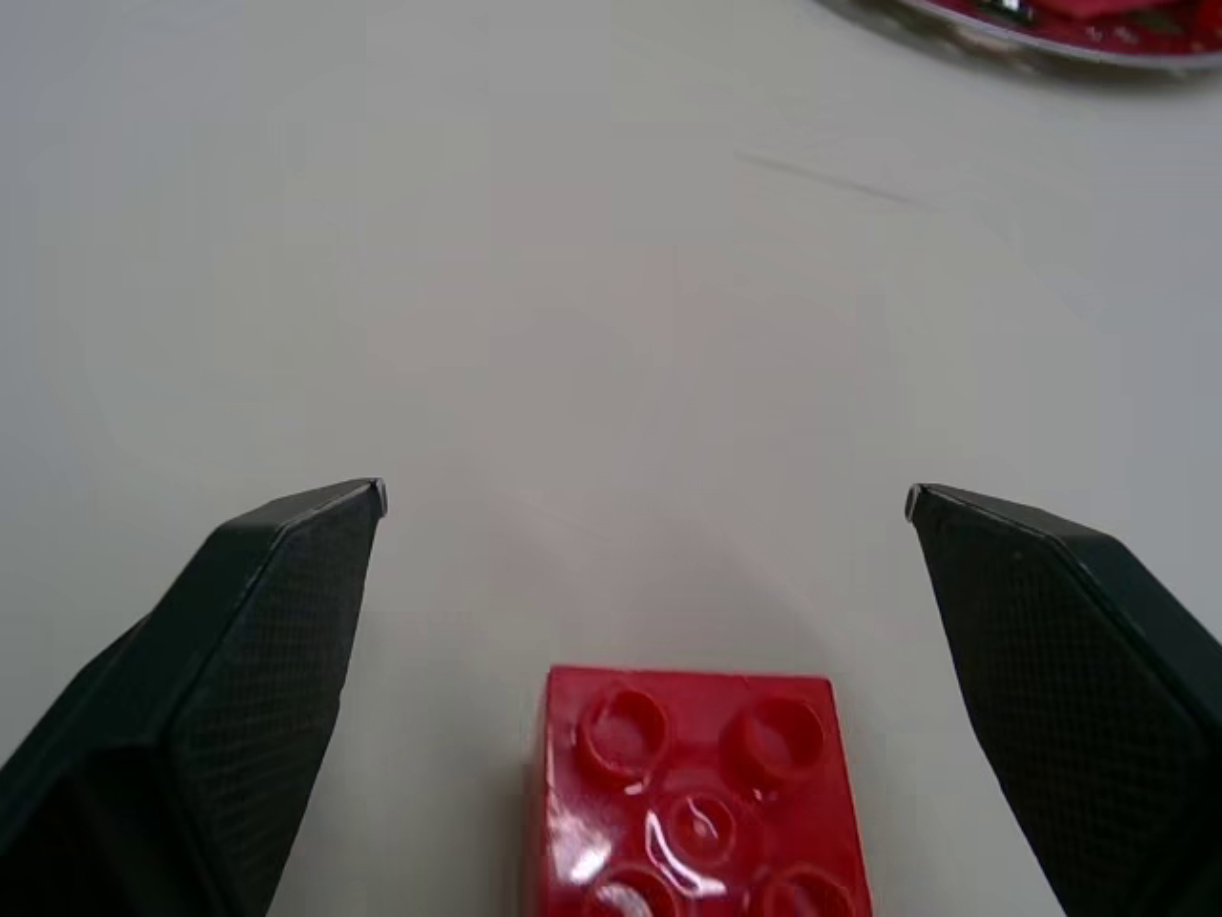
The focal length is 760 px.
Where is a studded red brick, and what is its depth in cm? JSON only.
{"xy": [695, 795], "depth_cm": 8.6}
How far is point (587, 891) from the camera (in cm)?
8.0
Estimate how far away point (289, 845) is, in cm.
7.0
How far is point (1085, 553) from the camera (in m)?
0.069
